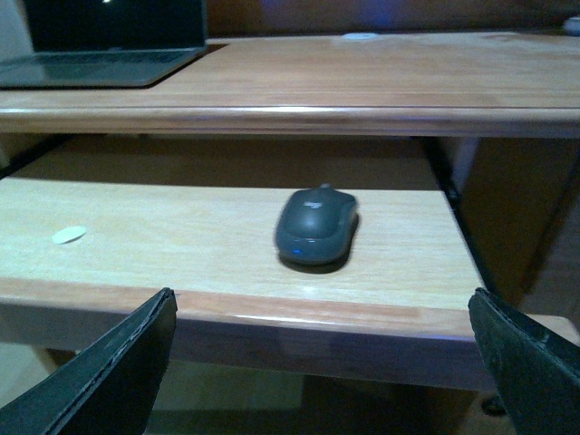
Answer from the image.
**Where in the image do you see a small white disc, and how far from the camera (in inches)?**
(69, 235), 12.6 inches

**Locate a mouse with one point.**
(316, 225)

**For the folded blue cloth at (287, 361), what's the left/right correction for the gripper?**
Not found

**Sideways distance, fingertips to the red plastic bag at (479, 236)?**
Red plastic bag not found

